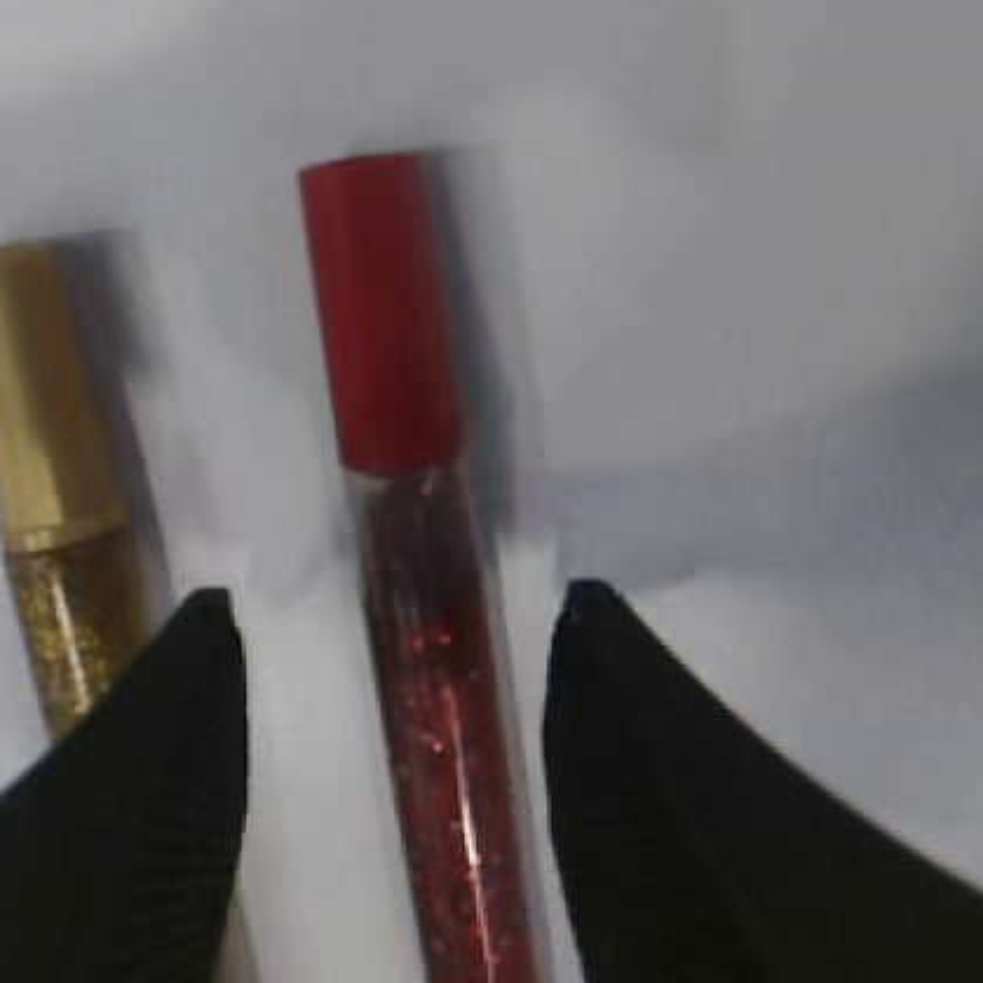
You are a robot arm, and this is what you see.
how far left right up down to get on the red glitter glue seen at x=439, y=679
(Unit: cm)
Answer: 0.6 centimeters to the right / 0.8 centimeters down
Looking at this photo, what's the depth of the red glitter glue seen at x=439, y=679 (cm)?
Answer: 12.4 centimeters
